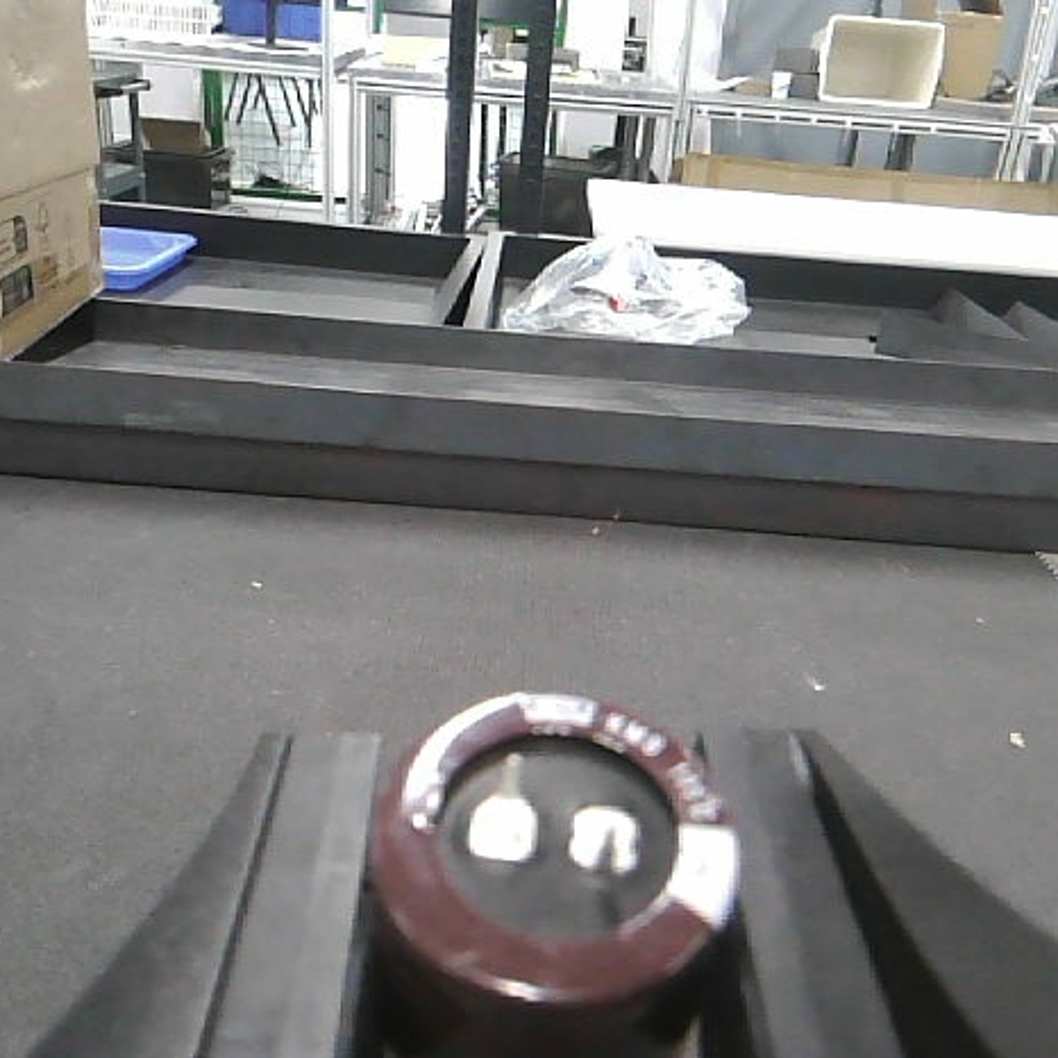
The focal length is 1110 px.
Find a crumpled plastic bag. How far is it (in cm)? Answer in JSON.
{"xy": [625, 289], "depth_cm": 141.3}
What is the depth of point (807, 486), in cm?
72.3
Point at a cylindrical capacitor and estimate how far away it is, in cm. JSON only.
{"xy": [557, 845], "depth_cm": 9.2}
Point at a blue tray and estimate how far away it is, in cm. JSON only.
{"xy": [146, 257], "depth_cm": 153.8}
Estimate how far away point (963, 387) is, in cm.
97.8
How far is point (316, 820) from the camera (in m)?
0.098
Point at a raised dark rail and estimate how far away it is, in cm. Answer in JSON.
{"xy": [539, 430], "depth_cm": 70.3}
